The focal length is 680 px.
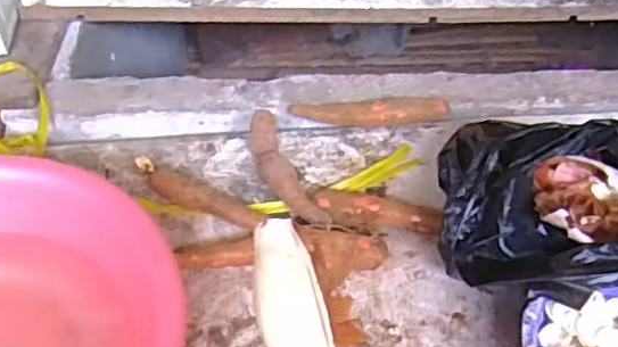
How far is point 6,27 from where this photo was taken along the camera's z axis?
90.9 centimetres

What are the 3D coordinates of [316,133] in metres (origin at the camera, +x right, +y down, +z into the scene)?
(0.011, -0.052, 0.856)

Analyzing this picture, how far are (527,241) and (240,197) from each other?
1.050ft

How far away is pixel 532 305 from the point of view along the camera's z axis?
0.602 meters

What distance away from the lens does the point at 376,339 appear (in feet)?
2.174

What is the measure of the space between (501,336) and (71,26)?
28.07 inches

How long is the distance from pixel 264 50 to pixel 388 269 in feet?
3.813

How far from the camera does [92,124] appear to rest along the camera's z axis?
0.880 m

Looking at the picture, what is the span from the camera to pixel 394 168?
0.814 meters

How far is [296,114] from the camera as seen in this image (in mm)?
861

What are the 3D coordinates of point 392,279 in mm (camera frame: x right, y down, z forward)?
(87, 109, 709)

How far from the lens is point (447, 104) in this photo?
2.841ft

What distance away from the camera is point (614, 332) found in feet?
2.011

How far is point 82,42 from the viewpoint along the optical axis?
100.4cm

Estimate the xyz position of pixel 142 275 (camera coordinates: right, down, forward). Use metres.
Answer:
(-0.146, 0.089, 0.607)
